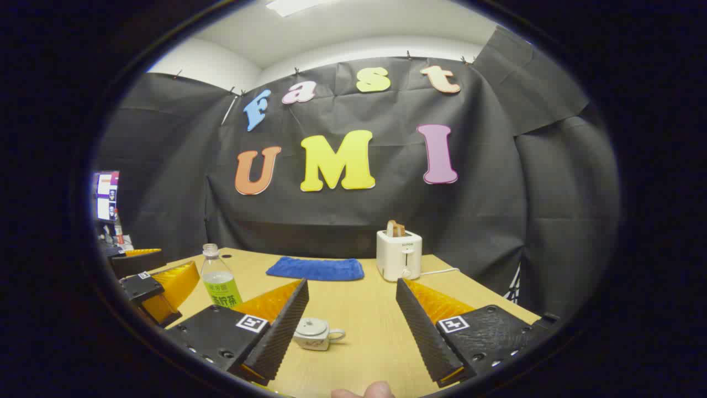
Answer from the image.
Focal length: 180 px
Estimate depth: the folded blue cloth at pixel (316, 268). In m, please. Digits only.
0.606
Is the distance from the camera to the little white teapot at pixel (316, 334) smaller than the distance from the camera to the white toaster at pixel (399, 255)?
yes
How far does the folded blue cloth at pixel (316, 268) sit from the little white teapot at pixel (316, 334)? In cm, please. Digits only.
43.1
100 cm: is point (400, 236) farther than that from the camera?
no
